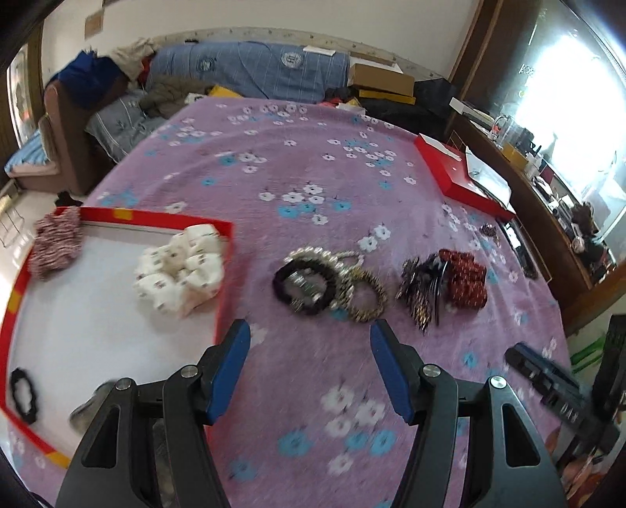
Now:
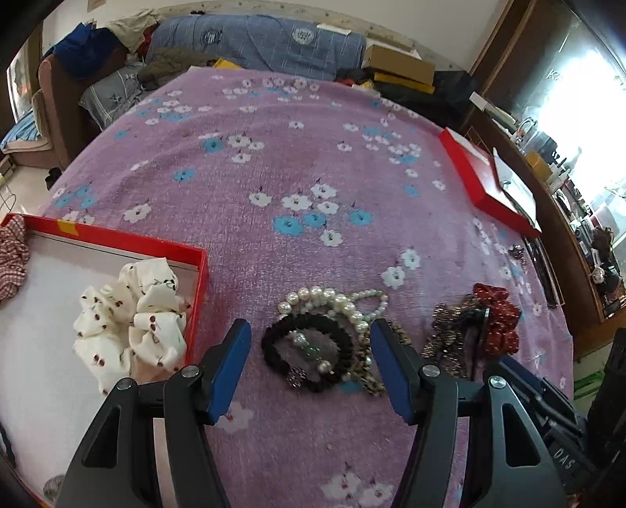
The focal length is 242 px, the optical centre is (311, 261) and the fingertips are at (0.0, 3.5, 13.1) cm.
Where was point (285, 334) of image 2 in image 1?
[288, 276]
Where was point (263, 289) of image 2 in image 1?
[272, 250]
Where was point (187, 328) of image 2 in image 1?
[223, 267]
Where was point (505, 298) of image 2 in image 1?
[470, 259]
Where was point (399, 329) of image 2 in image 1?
[373, 277]
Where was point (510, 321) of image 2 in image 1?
[474, 275]
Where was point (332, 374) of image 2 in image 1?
[323, 301]
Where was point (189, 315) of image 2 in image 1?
[223, 262]
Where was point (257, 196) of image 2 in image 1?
[264, 194]
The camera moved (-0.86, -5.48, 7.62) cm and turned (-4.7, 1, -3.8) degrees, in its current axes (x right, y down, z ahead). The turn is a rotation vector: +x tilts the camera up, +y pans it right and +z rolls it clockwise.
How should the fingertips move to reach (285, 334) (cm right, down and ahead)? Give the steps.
Same point in image 1: (288, 276)
Lens distortion: small
Corrected for the turn = (288, 276) rotated by (4.7, -1, 3.8) degrees = (283, 254)
Disparity in y = 254 - 334 = -80 px
Pixels from centre = 254 - 261 = -7 px
Depth = (focal length · move down - pixels from centre · move ahead) / disparity = (242 · (-5.48) - (-7) · 7.62) / (-80) = (-1326.16 - (-53.34)) / (-80) = -1272.82 / (-80) = 15.9 cm
Right of the camera ≈ -1.8 cm
Down from the camera ≈ 5.0 cm
Offset = (right, down, depth) - fingertips = (-1.8, 5.0, 15.9) - (0.0, 3.5, 13.1) = (-1.8, 1.5, 2.8) cm
If I closed now, would that point be between the fingertips? no
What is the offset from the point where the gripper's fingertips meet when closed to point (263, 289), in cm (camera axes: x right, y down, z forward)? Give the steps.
Same point in image 1: (272, 250)
Lens distortion: small
Corrected for the turn = (272, 250) rotated by (4.7, -1, 3.8) degrees = (269, 227)
Disparity in y = 227 - 289 = -62 px
Pixels from centre = 227 - 261 = -34 px
Depth = (focal length · move down - pixels from centre · move ahead) / disparity = (242 · (-5.48) - (-34) · 7.62) / (-62) = (-1326.16 - (-259.08)) / (-62) = -1067.08 / (-62) = 17.2 cm
Right of the camera = (x - centre x) · depth / focal length = (263 - 311) · 17.2 / 242 = -3.4 cm
Down from the camera = (y - centre y) · depth / focal length = (289 - 261) · 17.2 / 242 = 2.0 cm
Offset = (right, down, depth) - fingertips = (-3.4, 2.0, 17.2) - (0.0, 3.5, 13.1) = (-3.4, -1.5, 4.1) cm
If I closed now, would that point be between the fingertips? no
